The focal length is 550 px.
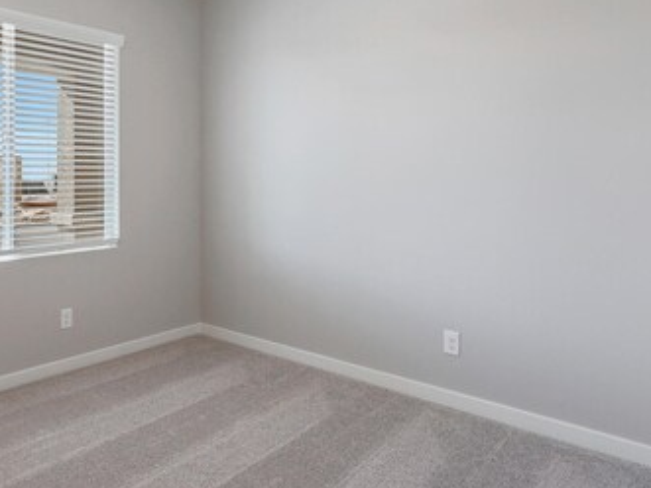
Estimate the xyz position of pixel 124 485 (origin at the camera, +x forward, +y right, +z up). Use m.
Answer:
(2.15, -0.80, -0.95)

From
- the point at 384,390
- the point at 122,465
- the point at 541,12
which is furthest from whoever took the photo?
the point at 384,390

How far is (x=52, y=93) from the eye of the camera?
3.04 m

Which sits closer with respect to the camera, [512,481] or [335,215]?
[512,481]

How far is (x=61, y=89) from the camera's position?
3.09m

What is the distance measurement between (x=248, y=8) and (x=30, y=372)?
9.09 ft

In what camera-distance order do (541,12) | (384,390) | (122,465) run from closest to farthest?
1. (122,465)
2. (541,12)
3. (384,390)

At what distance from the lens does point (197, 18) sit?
3917 millimetres

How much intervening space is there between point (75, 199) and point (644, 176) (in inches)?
117

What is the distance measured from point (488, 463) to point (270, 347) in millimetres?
1633

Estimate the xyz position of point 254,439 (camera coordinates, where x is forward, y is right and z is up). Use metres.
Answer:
(2.62, -0.35, -0.90)

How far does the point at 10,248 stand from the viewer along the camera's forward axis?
116 inches

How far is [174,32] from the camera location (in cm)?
373

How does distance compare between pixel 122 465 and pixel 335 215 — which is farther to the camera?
pixel 335 215

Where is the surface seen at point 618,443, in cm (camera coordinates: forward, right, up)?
(276, 120, -83)

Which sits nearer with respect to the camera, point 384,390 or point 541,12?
point 541,12

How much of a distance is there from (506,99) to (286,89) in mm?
1374

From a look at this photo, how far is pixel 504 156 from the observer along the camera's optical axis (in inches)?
113

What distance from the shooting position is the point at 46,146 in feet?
10.1

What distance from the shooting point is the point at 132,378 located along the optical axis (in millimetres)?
3207

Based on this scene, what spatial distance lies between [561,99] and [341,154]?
1.18 metres

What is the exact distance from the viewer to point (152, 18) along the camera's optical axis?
3560 millimetres

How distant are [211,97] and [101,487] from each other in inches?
108
